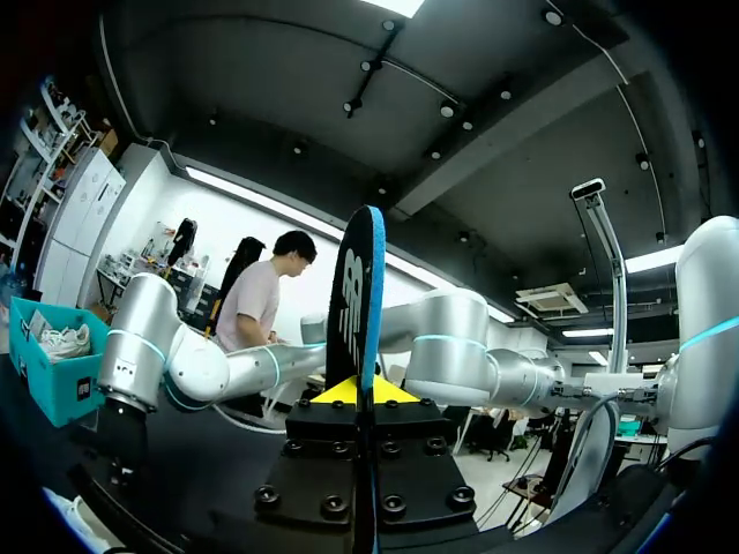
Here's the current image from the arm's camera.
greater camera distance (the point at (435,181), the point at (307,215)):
point at (307,215)
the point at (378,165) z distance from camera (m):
2.83
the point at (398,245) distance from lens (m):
3.40
